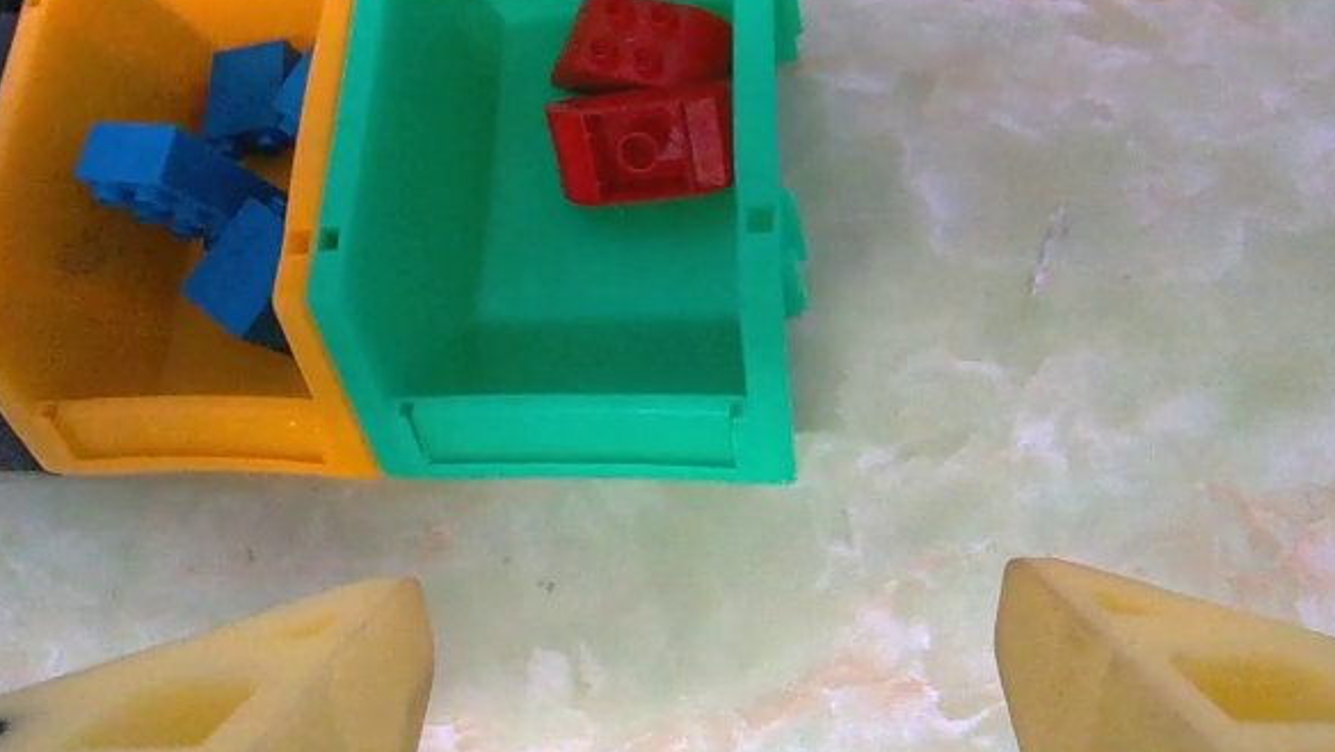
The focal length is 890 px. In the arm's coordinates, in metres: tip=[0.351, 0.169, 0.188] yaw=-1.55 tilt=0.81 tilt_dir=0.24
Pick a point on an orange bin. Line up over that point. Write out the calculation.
Orange bin: at (94, 56)
Going straight down, the gripper lands at: (849, 594)
Offset right in the picture ~ -0.231 m
Offset up in the picture ~ 0.174 m
Picture right, in the arm's axes = (cos(yaw), sin(yaw)) = (cos(-1.55), sin(-1.55)) = (0.021, -1.000)
Picture up, in the arm's axes = (-sin(yaw), cos(yaw)) = (1.000, 0.021)
Move = offset right * picture right + offset up * picture up = -0.231 * (0.021, -1.000) + 0.174 * (1.000, 0.021) = (0.169, 0.235) m
Target = tip + move = (0.351, 0.169) + (0.169, 0.235) = (0.520, 0.404) m
Length of the move = sqrt(0.169**2 + 0.235**2) = 0.289 m
Already lined up (within 0.02 m)? 0.289 >= 0.02, so no
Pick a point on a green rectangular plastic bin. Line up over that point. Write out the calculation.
Green rectangular plastic bin: at (552, 312)
Going straight down, the gripper lands at: (849, 594)
Offset right in the picture ~ -0.089 m
Offset up in the picture ~ 0.090 m
Picture right, in the arm's axes = (cos(yaw), sin(yaw)) = (cos(-1.55), sin(-1.55)) = (0.021, -1.000)
Picture up, in the arm's axes = (-sin(yaw), cos(yaw)) = (1.000, 0.021)
Move = offset right * picture right + offset up * picture up = -0.089 * (0.021, -1.000) + 0.090 * (1.000, 0.021) = (0.088, 0.091) m
Target = tip + move = (0.351, 0.169) + (0.088, 0.091) = (0.439, 0.260) m
Length of the move = sqrt(0.088**2 + 0.091**2) = 0.127 m
Already lined up (within 0.02 m)? 0.127 >= 0.02, so no
